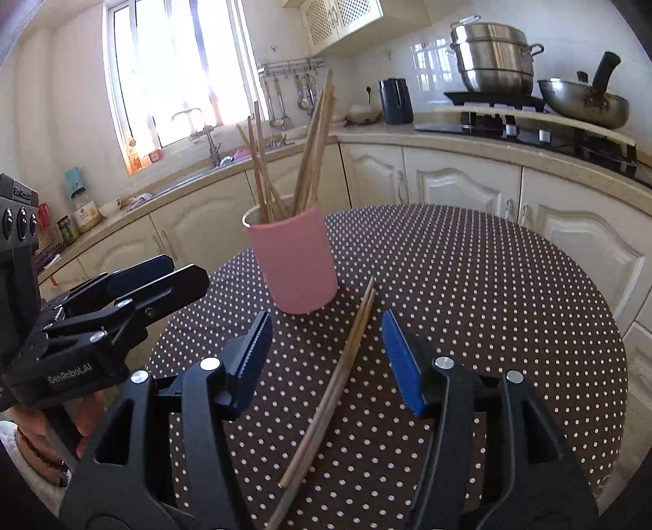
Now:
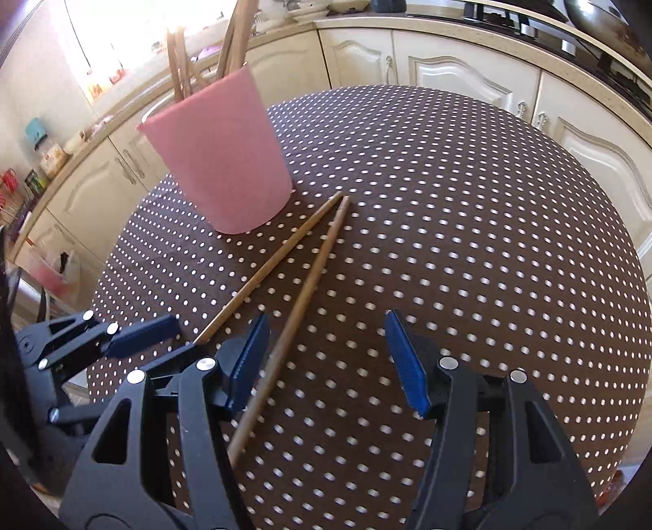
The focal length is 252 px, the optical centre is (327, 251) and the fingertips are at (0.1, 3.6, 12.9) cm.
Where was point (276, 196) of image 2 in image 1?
[328, 290]
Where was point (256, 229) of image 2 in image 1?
[314, 311]
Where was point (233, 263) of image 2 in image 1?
[298, 333]
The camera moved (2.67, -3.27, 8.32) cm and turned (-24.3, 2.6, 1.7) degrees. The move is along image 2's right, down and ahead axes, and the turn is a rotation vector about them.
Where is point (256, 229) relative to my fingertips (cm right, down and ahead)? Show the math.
Same point in image 1: (314, 311)
Lens distortion: small
Corrected for the turn = (314, 311) rotated by (24.3, -2.6, -1.7) degrees = (303, 203)
Parallax in x = 303 − 256 = 47 px
Pixels from centre = 303 − 327 = -24 px
Depth = (focal length × move right − pixels from centre × move ahead) / parallax = (252 × 2.67 − (-24) × 8.32) / 47 = (672.84 − (-199.68)) / 47 = 872.52 / 47 = 18.6 cm
Right of the camera ≈ -5.4 cm
Down from the camera ≈ -1.7 cm
Offset = (right, down, depth) − fingertips = (-5.4, -1.7, 18.6) − (0.1, 3.6, 12.9) = (-5.5, -5.3, 5.7) cm
Between the fingers? no
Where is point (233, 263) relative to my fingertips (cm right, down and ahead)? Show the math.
Same point in image 1: (298, 333)
Lens distortion: too large to triangulate
Depth ≈ 16.4 cm
Right of the camera ≈ -6.4 cm
Down from the camera ≈ 0.8 cm
Offset = (right, down, depth) − fingertips = (-6.4, 0.8, 16.4) − (0.1, 3.6, 12.9) = (-6.5, -2.8, 3.5) cm
Between the fingers? no
